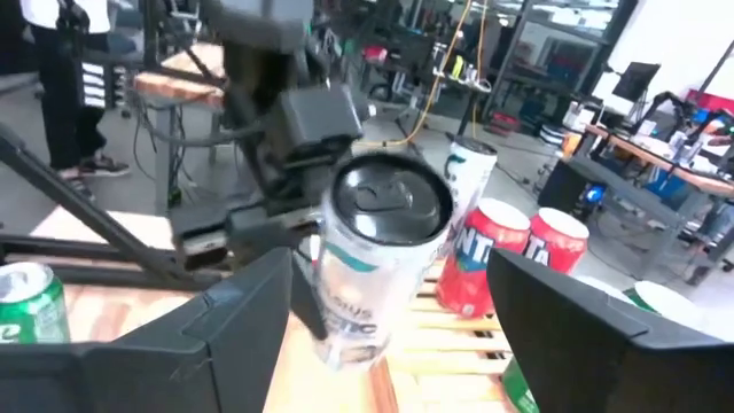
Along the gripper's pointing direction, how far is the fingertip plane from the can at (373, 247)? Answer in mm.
39 mm
